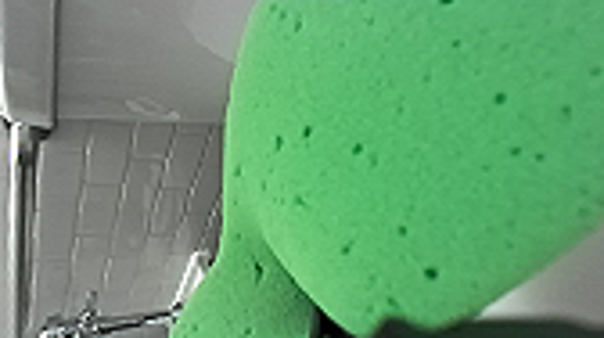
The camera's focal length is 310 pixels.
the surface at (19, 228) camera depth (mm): 624
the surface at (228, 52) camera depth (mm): 467
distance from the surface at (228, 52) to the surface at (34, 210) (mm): 542
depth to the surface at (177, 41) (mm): 429
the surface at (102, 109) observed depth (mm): 440
